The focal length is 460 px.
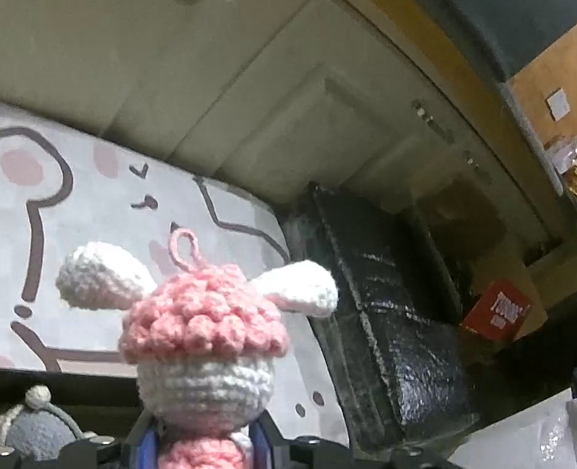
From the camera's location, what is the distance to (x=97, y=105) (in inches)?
18.08

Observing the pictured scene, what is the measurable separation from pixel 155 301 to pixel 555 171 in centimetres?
89.1

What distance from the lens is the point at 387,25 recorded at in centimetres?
46.4

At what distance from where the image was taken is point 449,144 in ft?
2.204

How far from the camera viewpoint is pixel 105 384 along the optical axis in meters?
0.254

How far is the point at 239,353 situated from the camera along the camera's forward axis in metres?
0.123

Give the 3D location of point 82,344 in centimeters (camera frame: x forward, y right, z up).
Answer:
(32.0, -15.7, -8.2)

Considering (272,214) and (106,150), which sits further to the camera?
(272,214)

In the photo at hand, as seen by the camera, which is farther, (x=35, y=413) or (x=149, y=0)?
(x=149, y=0)

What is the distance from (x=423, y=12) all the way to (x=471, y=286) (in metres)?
0.656

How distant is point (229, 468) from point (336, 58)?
0.478 meters

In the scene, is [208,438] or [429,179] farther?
[429,179]

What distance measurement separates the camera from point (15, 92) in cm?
40.4

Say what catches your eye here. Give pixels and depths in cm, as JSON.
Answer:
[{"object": "pink crochet sheep doll", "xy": [202, 332], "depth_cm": 12.0}, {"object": "grey crochet doll", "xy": [41, 428], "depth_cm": 20.9}]

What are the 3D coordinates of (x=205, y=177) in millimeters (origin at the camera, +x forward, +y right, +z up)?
(599, -107, 76)

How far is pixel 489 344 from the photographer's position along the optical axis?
79.2 cm

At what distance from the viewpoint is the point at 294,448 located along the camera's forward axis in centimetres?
10.4

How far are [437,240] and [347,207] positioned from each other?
300 millimetres
